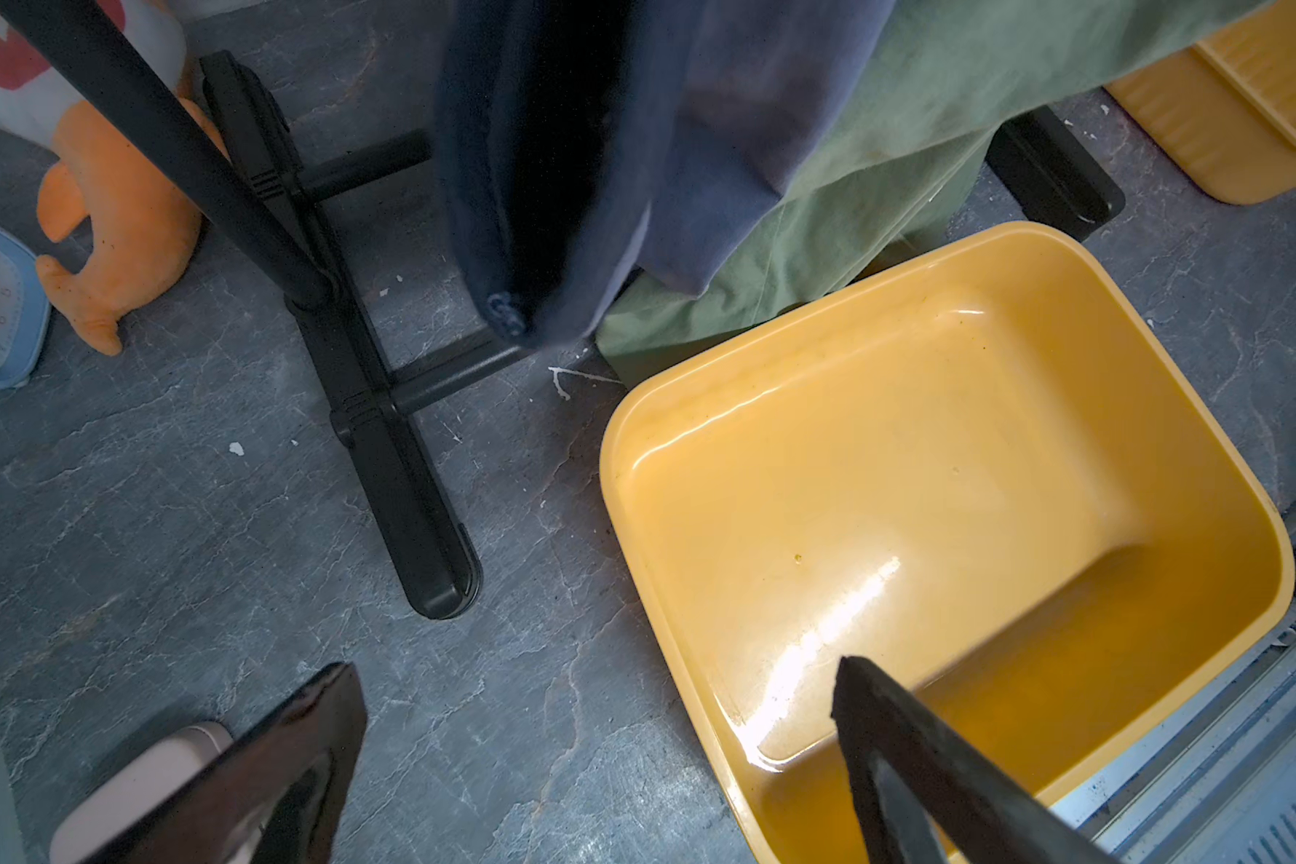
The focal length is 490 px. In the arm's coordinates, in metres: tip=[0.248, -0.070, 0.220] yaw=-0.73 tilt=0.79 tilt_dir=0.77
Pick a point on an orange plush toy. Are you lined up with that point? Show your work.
Orange plush toy: pixel (105, 183)
Going straight down, the gripper lands at: (572, 623)
Gap right in the image ≈ -0.278 m
Gap up in the image ≈ 0.230 m
Image right, in the arm's axes = (cos(yaw), sin(yaw)) = (cos(-0.73), sin(-0.73)) = (0.745, -0.667)
Image up, in the arm's axes = (-sin(yaw), cos(yaw)) = (0.667, 0.745)
Move = gap right × image right + gap up × image up = -0.278 × (0.745, -0.667) + 0.230 × (0.667, 0.745) = (-0.054, 0.357) m
New position = tip + move = (0.248, -0.070) + (-0.054, 0.357) = (0.194, 0.287) m
Distance to move = √((-0.054)² + 0.357²) = 0.361 m
Lined up (within 0.02 m)? 0.361 ≥ 0.02, so no
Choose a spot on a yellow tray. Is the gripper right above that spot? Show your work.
Yellow tray: pixel (939, 480)
Going straight down, the gripper lands at: (572, 623)
Gap right in the image ≈ 0.248 m
Gap up in the image ≈ 0.084 m
Image right, in the arm's axes = (cos(yaw), sin(yaw)) = (cos(-0.73), sin(-0.73)) = (0.745, -0.667)
Image up, in the arm's axes = (-sin(yaw), cos(yaw)) = (0.667, 0.745)
Move = gap right × image right + gap up × image up = 0.248 × (0.745, -0.667) + 0.084 × (0.667, 0.745) = (0.241, -0.103) m
New position = tip + move = (0.248, -0.070) + (0.241, -0.103) = (0.489, -0.173) m
Distance to move = √(0.241² + (-0.103)²) = 0.262 m
Lined up (within 0.02 m)? 0.262 ≥ 0.02, so no
